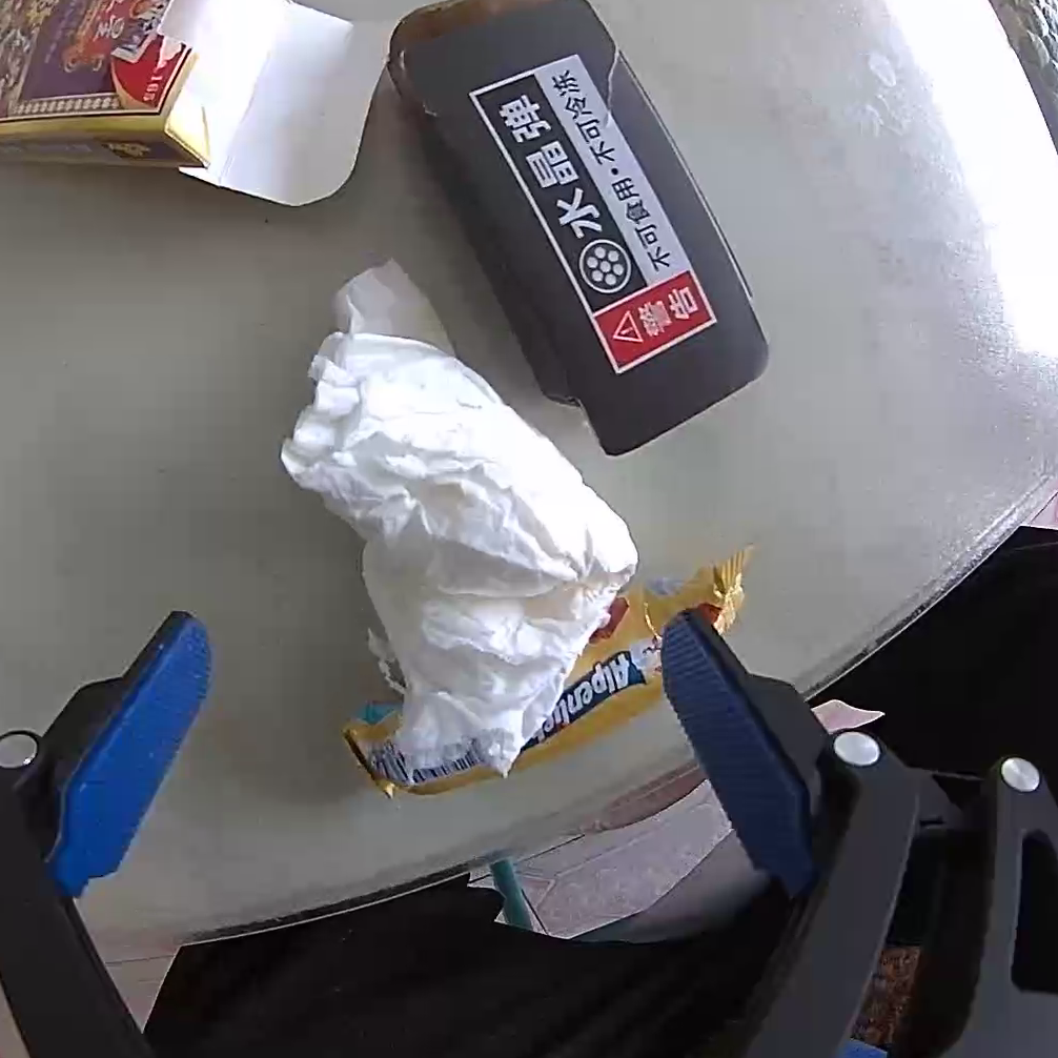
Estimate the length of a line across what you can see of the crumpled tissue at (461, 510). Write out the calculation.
Actual size ≈ 10.6 cm
Edge pixels: (367, 274), (544, 719)
Size in the image = √((544 - 367)² + (719 - 274)²) = 479 px
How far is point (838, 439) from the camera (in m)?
0.168
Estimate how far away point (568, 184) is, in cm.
12.7
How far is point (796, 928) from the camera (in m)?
0.043
